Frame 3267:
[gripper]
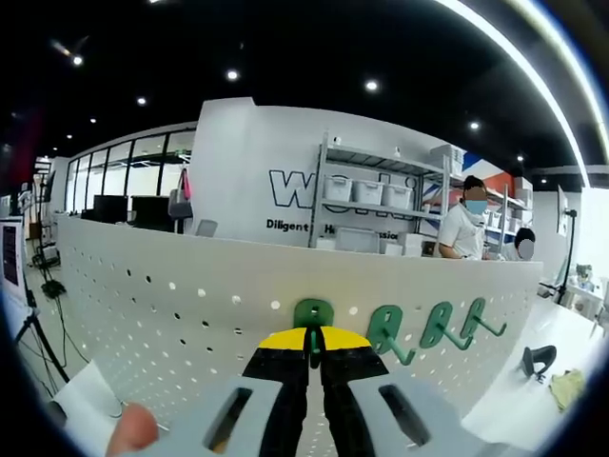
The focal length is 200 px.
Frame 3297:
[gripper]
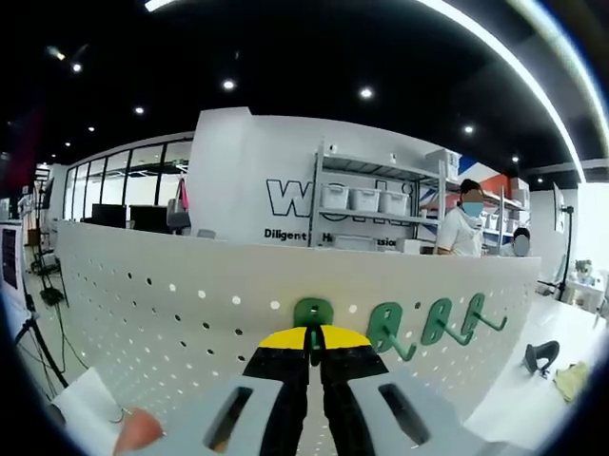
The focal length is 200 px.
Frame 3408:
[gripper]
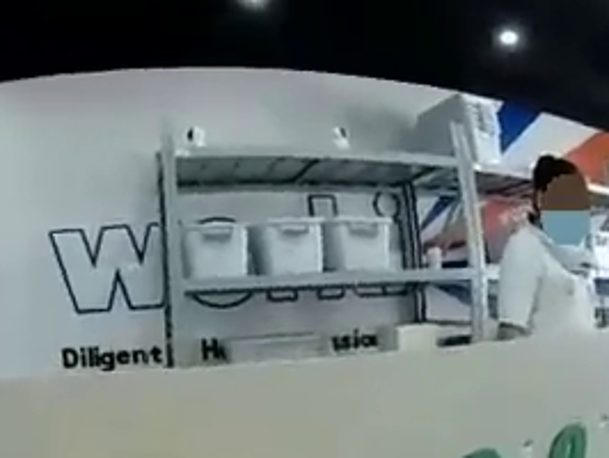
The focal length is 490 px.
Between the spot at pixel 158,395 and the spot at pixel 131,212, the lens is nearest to the spot at pixel 158,395.
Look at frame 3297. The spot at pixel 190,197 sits 2207 mm from the camera.
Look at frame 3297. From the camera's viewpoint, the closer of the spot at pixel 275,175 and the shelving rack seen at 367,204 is the shelving rack seen at 367,204.
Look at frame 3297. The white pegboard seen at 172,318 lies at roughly 119 mm from the camera.
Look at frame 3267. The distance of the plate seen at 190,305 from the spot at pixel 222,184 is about 2444 mm.
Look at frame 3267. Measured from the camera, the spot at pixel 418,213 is 2020 mm away.
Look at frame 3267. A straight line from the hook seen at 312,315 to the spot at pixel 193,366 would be 125 mm long.
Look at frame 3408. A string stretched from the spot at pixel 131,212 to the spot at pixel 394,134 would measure 1729 mm.
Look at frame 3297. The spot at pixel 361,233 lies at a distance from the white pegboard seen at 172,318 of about 2571 mm.
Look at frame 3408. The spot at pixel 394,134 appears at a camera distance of 3104 mm.
